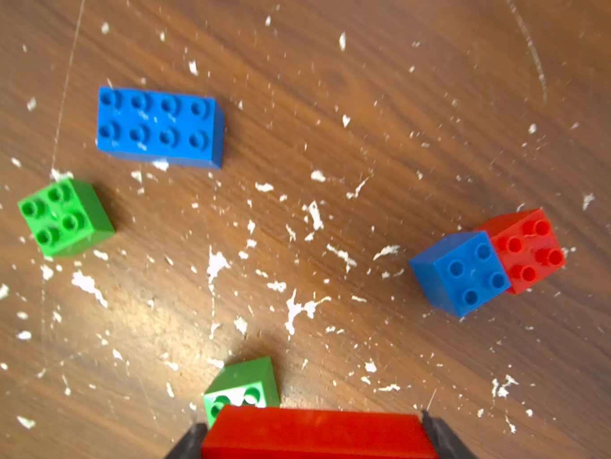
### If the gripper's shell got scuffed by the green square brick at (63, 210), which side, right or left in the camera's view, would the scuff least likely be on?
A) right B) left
A

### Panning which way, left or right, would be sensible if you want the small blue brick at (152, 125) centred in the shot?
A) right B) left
B

